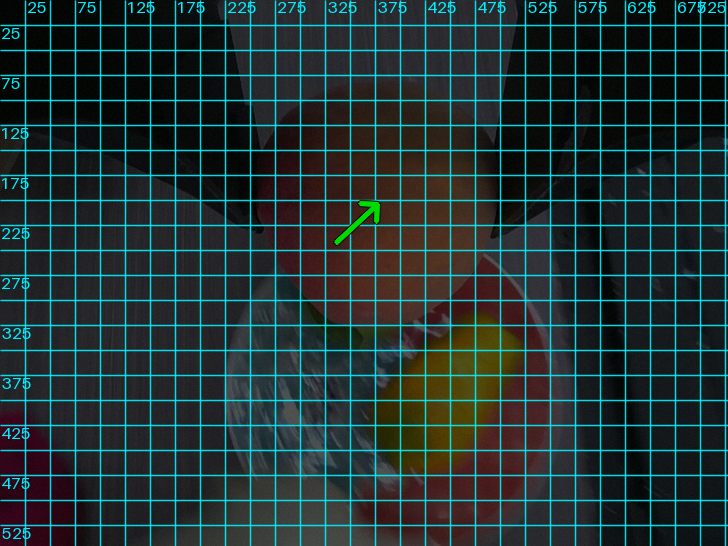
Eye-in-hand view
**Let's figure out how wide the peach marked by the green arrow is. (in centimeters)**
6.7 centimetres

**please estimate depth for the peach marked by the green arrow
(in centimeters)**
10.8 centimetres

